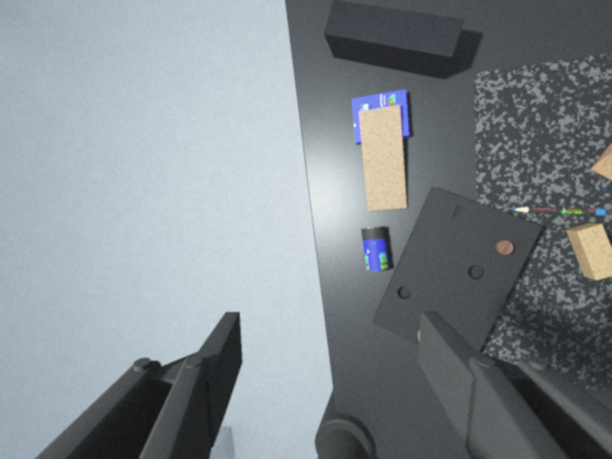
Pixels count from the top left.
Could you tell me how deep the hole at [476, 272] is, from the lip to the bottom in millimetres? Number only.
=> 10
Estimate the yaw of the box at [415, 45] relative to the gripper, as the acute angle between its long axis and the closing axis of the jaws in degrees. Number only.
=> 18
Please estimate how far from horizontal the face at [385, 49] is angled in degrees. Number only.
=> 89
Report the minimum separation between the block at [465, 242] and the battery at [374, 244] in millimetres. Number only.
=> 10
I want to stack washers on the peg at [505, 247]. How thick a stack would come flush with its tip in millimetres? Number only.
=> 10
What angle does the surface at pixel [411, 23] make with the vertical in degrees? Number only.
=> 90
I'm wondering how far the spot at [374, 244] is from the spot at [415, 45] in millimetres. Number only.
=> 259
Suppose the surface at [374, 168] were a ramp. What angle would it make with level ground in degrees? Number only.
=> 10
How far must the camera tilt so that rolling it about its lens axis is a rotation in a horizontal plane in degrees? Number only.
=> 16
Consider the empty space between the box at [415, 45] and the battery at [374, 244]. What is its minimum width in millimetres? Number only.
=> 221
